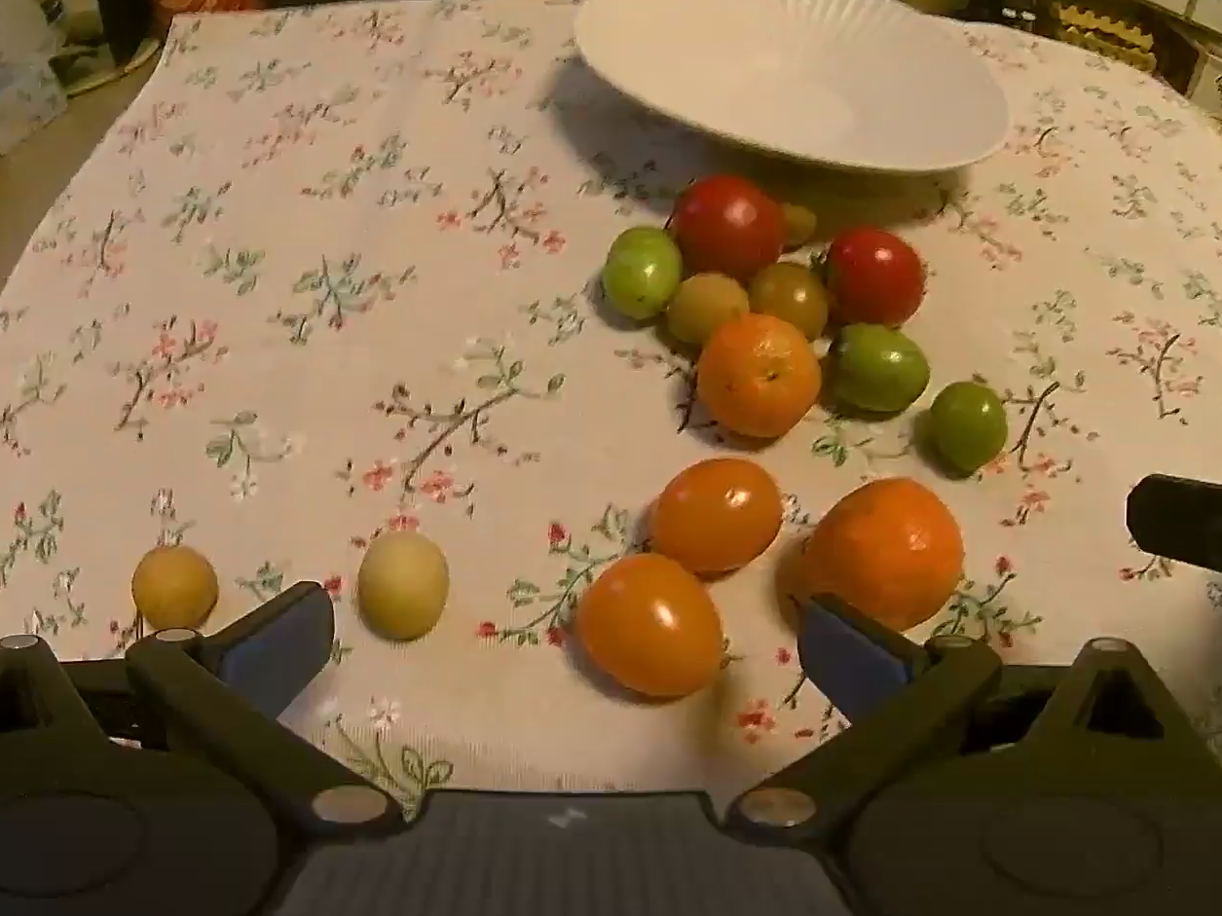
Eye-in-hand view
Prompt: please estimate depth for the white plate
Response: 336mm

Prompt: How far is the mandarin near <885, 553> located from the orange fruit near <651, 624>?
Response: 59mm

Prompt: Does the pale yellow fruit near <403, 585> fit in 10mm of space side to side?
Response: no

